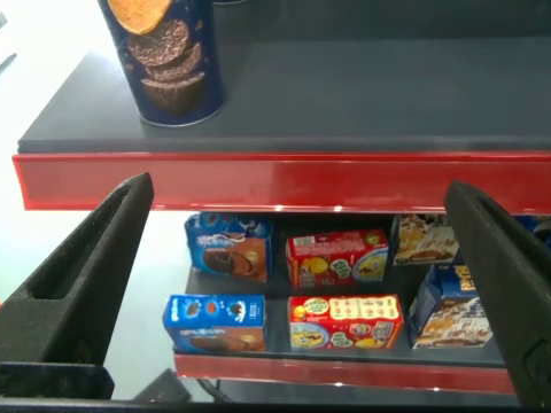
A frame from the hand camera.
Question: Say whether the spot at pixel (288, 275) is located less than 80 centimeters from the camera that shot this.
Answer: yes

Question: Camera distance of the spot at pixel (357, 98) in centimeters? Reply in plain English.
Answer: Its depth is about 26.6 centimeters.

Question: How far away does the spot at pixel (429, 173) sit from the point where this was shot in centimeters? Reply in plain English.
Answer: Somewhere near 23.8 centimeters.

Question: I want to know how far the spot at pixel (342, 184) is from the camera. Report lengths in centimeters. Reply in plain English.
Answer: Depth: 24.5 centimeters.

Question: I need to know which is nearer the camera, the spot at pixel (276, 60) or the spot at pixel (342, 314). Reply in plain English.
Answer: That's the spot at pixel (276, 60).

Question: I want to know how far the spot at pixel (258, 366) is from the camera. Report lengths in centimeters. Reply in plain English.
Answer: Somewhere near 54.0 centimeters.

